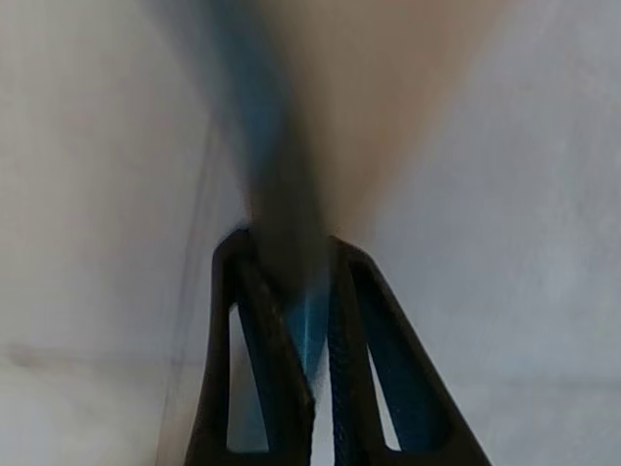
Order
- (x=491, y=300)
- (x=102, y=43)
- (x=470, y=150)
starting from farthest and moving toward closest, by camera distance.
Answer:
1. (x=491, y=300)
2. (x=470, y=150)
3. (x=102, y=43)

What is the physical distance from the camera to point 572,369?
0.493 ft

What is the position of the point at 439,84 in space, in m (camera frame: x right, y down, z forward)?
(0.020, -0.023, 0.105)

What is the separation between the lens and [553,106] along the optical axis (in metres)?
0.11

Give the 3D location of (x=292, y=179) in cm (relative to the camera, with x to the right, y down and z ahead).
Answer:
(-0.3, -0.9, 10.9)

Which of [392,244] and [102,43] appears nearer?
[102,43]

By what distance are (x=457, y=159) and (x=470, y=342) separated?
0.148 feet

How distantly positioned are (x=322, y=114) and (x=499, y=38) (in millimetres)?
29

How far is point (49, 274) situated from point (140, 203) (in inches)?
0.84

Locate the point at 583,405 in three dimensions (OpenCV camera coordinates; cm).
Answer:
(6.6, 4.2, 15.9)

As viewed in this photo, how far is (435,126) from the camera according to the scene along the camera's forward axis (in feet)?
0.36

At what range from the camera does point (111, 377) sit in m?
0.12

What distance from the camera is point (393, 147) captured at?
109 mm

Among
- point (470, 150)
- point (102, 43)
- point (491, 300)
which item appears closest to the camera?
point (102, 43)

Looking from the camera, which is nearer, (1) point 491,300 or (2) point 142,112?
(2) point 142,112

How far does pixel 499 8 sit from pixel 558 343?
0.08 meters

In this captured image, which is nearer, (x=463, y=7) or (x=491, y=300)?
(x=463, y=7)

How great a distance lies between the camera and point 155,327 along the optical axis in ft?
0.39

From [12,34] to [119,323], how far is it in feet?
0.18

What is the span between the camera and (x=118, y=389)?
0.13 metres

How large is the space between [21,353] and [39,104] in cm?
5.0

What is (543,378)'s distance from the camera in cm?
15.0

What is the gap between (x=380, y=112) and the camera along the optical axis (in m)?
0.11
